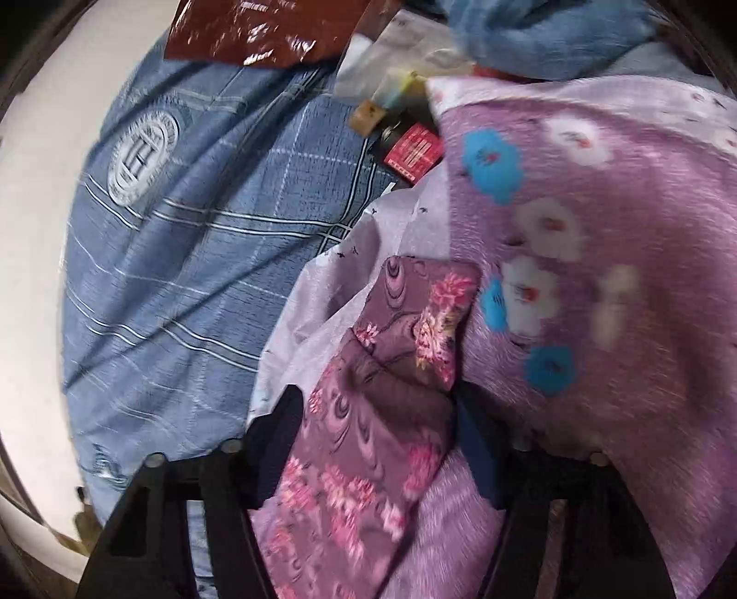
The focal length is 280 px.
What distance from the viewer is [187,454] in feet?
0.972

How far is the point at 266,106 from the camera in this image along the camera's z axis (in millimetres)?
212

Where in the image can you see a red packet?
[414,150]

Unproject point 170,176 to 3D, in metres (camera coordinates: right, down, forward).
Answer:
(-0.212, -0.145, 0.211)

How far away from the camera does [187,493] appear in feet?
0.177

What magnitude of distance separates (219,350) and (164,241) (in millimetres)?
133

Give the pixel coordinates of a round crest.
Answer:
[143, 158]

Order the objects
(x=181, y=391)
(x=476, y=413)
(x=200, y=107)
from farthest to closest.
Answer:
(x=181, y=391) > (x=200, y=107) > (x=476, y=413)

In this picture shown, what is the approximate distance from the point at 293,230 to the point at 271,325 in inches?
3.75

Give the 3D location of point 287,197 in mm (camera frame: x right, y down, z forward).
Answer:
(-83, -112, 244)

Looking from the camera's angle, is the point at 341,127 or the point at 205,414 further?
the point at 205,414

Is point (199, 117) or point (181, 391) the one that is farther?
point (181, 391)

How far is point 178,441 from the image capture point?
0.290m

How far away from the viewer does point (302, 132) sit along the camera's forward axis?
229 millimetres

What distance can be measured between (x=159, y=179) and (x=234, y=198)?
3.95 inches

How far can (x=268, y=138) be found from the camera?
0.744 ft

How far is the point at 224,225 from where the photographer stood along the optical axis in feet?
0.790

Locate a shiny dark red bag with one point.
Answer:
[258, 32]

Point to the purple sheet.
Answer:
[599,230]

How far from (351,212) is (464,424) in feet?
0.728

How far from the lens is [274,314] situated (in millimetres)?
266

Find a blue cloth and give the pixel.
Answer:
(552, 32)
